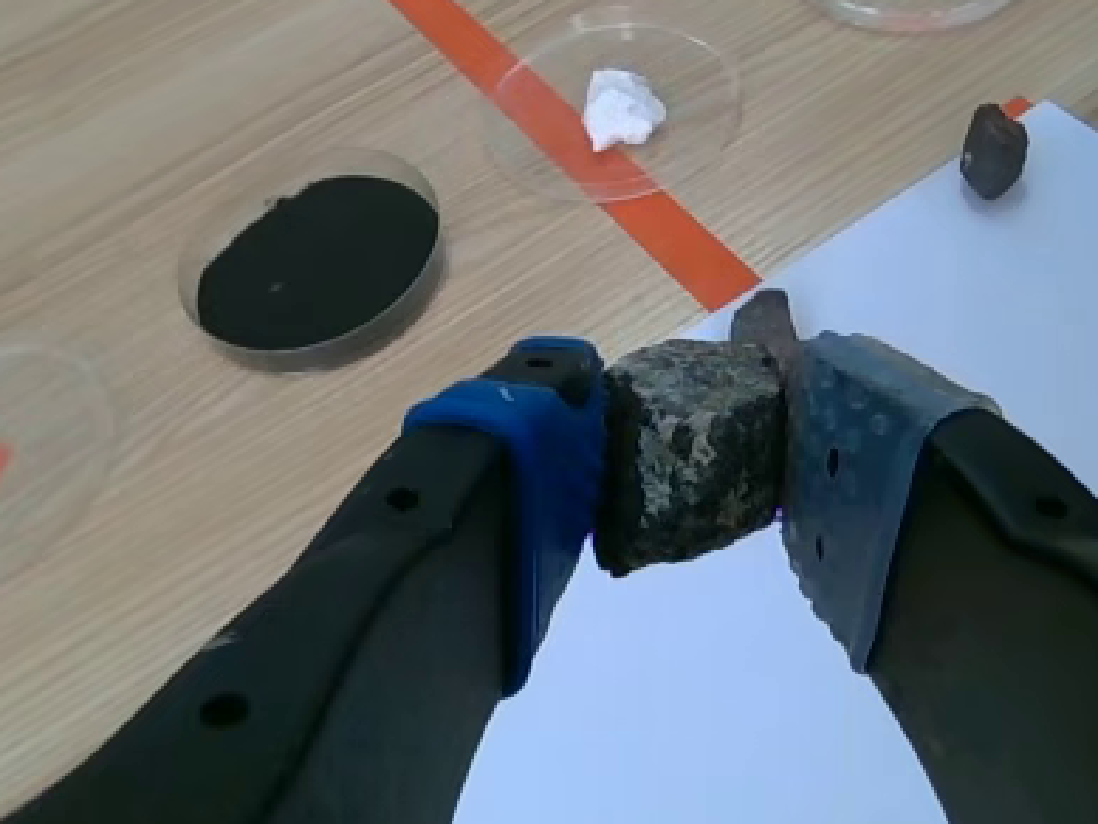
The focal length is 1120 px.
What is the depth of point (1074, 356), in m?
0.31
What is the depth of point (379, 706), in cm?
8.7
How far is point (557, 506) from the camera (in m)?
0.13
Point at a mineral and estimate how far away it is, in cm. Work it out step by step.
Position in the image: (692, 458)
Endpoints: (686, 561), (699, 341)
Span in pixels = √((699 − 686)² + (561 − 341)²) = 220 px
True span ≈ 2.9 cm
Distance from the camera = focal length × true span ÷ span in pixels = 1120 × 2.9 ÷ 220 = 14.8 cm
